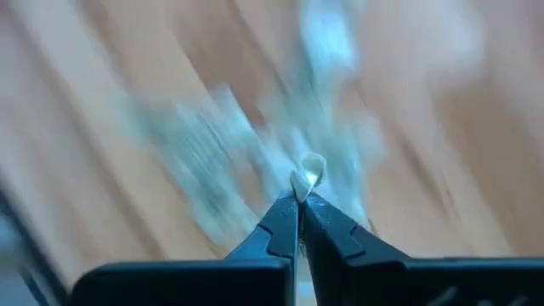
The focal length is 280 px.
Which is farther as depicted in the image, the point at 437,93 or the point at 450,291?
the point at 437,93

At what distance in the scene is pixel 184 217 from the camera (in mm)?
185

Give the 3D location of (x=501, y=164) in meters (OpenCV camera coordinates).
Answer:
(0.113, 0.005, 0.138)

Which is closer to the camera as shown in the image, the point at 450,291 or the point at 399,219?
the point at 450,291

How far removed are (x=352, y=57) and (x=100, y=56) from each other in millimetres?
162

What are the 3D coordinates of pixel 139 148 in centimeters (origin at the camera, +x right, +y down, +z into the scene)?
(-9.1, -0.4, 18.5)

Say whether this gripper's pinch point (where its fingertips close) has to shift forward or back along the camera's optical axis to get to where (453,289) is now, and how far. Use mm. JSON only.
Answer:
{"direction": "back", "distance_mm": 72}

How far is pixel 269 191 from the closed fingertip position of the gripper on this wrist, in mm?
60

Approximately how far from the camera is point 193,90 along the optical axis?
170 millimetres

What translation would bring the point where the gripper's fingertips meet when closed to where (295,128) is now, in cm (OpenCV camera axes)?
(0.1, -3.3, 4.9)

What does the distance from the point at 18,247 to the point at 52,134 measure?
10.5 cm

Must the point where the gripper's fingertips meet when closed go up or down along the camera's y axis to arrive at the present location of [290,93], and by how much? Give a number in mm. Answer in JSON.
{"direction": "up", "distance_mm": 53}

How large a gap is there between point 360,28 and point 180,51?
106 millimetres

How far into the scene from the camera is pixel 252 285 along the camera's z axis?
0.037 metres

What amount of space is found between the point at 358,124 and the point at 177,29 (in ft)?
0.399

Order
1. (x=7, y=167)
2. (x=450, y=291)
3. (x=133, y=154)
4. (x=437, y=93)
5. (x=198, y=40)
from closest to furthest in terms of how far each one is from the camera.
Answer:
1. (x=450, y=291)
2. (x=437, y=93)
3. (x=198, y=40)
4. (x=133, y=154)
5. (x=7, y=167)

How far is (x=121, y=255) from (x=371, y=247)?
201 mm

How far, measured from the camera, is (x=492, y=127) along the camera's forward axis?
0.136 m

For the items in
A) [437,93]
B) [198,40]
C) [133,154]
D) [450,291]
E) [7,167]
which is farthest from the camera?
[7,167]

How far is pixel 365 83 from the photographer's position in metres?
0.147

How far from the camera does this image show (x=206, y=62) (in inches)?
6.54

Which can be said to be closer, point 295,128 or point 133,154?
point 295,128

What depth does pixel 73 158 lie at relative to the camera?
200 millimetres

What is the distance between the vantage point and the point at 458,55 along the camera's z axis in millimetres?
136

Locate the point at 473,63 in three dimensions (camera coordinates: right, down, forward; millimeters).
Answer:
(97, -45, 135)

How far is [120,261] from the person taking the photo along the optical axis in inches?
8.01

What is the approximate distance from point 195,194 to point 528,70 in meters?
0.189
